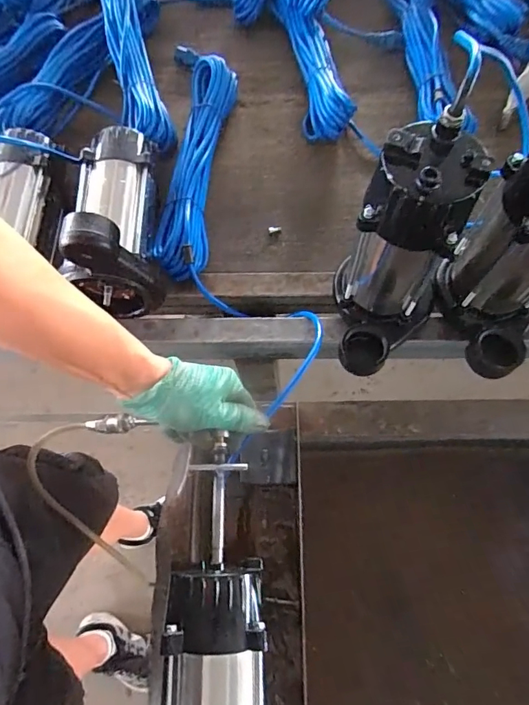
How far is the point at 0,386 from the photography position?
141.8cm

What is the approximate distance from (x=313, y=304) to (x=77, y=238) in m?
0.306

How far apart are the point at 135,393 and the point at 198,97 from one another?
487 millimetres

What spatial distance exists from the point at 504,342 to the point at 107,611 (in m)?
1.171

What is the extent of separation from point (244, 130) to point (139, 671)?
3.894ft

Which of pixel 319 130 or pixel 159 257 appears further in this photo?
pixel 319 130

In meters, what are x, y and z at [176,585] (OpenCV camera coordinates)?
(-0.077, 0.204, 0.386)

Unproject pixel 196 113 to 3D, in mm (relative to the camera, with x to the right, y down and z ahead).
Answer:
(-100, -351, 648)

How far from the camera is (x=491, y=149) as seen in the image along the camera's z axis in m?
0.673

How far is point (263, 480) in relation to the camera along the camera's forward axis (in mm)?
481

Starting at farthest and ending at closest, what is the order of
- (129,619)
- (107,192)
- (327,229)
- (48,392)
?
(48,392) → (129,619) → (327,229) → (107,192)

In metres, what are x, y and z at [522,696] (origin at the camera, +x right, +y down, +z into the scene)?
(0.335, 0.446, 0.572)

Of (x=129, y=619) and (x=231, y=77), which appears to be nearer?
(x=231, y=77)

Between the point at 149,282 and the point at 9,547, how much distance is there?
0.301m

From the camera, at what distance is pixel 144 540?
112.9cm

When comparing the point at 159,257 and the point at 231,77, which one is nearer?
the point at 159,257

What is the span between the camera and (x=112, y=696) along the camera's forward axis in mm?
1127

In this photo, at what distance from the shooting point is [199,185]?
23.91 inches

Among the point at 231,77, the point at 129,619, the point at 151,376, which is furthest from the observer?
the point at 129,619

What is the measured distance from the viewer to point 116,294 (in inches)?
21.68

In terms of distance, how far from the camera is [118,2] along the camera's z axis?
689 mm

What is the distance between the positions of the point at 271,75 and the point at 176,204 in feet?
1.114

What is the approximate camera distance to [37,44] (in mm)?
743
